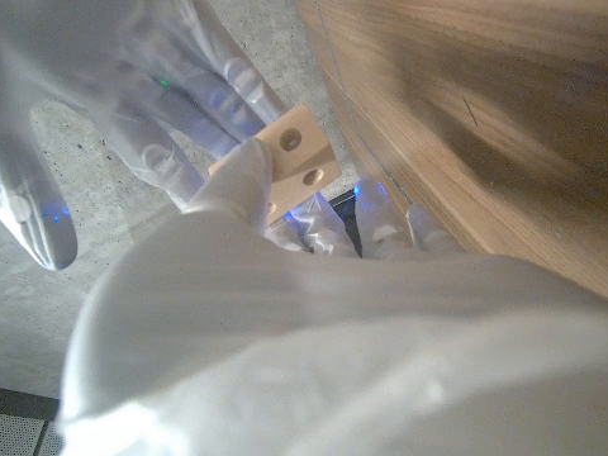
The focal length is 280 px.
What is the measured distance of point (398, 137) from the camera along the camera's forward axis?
1.101 ft

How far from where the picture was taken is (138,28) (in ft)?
0.508

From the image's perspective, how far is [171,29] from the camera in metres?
0.160

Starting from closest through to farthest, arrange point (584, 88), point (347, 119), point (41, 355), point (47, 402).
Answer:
point (584, 88)
point (347, 119)
point (41, 355)
point (47, 402)

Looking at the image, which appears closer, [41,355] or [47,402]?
[41,355]

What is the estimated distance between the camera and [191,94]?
0.599 ft

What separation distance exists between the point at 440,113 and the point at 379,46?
0.109 meters

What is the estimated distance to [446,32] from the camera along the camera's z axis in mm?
165

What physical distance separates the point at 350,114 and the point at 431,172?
326 mm

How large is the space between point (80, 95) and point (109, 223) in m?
0.831

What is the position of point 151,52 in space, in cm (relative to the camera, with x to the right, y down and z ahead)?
(-8.0, -8.6, 16.3)

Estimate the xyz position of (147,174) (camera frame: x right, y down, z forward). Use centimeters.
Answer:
(-9.0, -2.9, 17.8)

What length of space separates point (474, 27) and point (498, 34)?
18 mm

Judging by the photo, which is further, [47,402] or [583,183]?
[47,402]

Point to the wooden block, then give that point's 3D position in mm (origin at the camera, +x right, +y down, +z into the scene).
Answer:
[295, 148], at (-3, -34, 136)

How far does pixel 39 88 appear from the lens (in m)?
0.151

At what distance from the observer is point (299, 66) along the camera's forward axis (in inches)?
27.94

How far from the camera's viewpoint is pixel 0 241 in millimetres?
827
